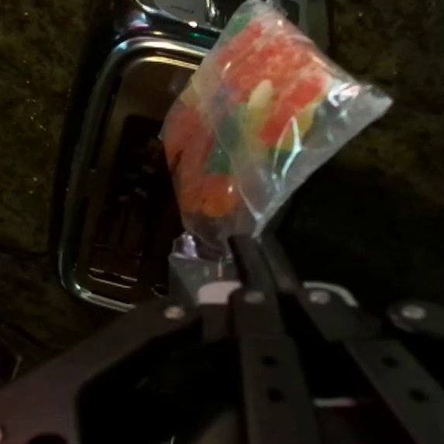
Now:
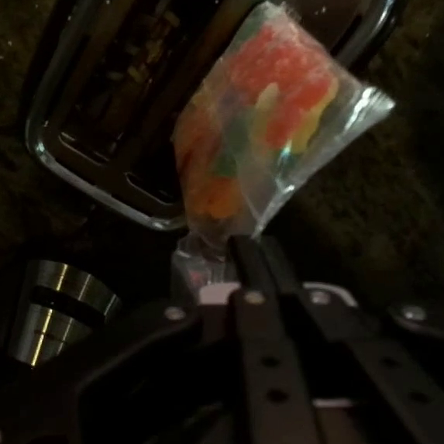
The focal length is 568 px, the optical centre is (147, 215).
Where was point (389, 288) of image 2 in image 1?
out of view
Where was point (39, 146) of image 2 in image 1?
[75, 285]
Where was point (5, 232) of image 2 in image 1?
[77, 330]
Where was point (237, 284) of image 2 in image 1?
on the gripper
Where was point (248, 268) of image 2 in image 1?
on the gripper
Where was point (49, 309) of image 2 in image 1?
hidden
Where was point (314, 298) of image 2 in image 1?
on the gripper
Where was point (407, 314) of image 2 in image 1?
on the gripper
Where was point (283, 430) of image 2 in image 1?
on the gripper
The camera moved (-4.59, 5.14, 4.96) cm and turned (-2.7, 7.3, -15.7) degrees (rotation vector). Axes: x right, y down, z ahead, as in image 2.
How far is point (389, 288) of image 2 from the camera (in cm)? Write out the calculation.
In image 1: out of view, so can't triangulate
Depth ≈ 61.1 cm
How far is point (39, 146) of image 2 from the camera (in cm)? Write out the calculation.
In image 1: (75, 285)
Lens distortion: small
Without the rotation = (75, 285) rotated by (2.7, -7.3, 15.7) degrees = (-12, 227)
Shift in y = 227 − 146 = 81 px
Pixels from centre = 227 − 215 = 12 px
Depth = (focal length × move down − pixels from centre × move ahead) / shift = (568 × 5.14 − 12 × 4.96) / 81 = (2919.52 − 59.52) / 81 = 2860 / 81 = 35.3 cm
